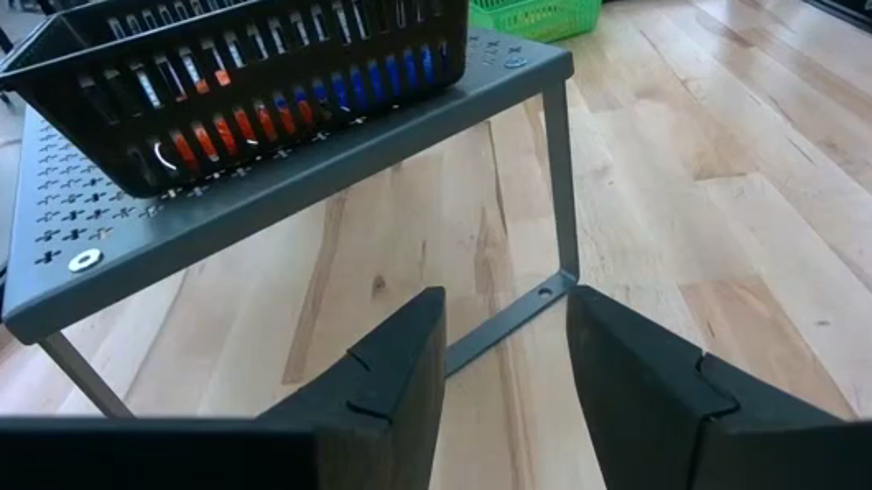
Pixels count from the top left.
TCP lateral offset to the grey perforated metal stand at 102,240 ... 123 millimeters left
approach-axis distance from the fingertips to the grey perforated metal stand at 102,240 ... 56 millimeters
